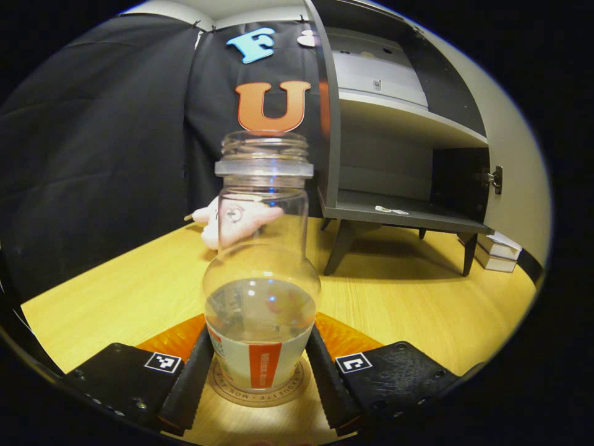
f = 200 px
Input: Tell me the distance from the viewpoint to the wooden table located at 118,297. Report lengths in cm. Tell me briefly.
Output: About 16.9 cm from the camera.
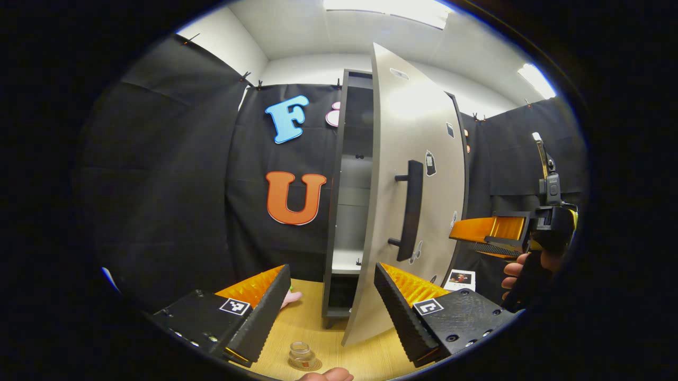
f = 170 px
Input: Tell me the distance from the viewpoint to the gap you see pale shelves located at 346,262. Report lengths in cm. Tell me briefly.
Output: About 43.9 cm from the camera.
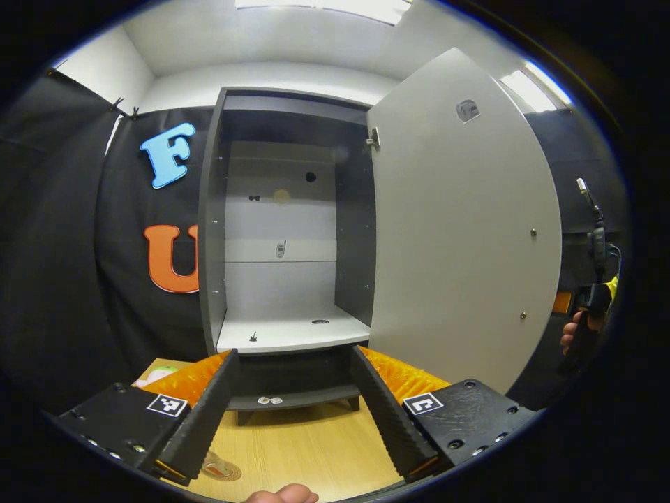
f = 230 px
Input: Tell me the distance from the viewpoint to point 396,121. Report lengths in cm. Tell me briefly.
Output: About 39.1 cm from the camera.
